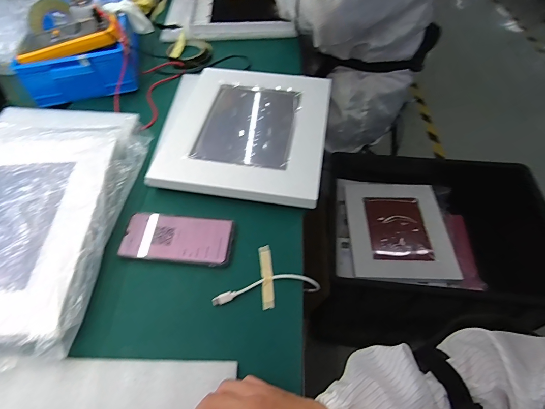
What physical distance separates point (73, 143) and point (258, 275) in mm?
356

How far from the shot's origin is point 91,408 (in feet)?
1.051

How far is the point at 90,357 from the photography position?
0.355 m

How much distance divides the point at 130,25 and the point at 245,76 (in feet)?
0.932

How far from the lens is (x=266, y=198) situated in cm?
48.0

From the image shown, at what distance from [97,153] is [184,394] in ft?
1.169

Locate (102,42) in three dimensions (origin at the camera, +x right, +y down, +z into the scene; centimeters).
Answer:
(-30.1, -28.6, 58.5)

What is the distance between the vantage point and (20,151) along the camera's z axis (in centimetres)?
50.2

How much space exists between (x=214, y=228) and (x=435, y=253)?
2.084ft

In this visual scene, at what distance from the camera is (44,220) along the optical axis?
16.79 inches

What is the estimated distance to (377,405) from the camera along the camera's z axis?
0.271 metres

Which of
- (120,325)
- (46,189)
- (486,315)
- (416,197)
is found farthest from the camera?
(416,197)

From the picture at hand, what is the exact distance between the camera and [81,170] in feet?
1.567

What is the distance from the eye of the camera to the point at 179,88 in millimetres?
653

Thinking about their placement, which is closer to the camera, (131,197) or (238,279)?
(238,279)

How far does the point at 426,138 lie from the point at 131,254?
176.4 centimetres

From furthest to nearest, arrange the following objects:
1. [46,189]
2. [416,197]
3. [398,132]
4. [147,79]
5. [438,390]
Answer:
[398,132] → [416,197] → [147,79] → [46,189] → [438,390]

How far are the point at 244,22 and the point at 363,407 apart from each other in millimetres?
802

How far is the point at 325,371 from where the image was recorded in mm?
1057

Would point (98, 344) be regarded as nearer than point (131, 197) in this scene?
Yes

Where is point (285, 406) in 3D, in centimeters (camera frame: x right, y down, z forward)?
(1.1, 17.0, 28.2)

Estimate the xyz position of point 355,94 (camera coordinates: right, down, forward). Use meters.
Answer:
(0.222, -0.295, 0.908)

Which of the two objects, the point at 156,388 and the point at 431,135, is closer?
the point at 156,388
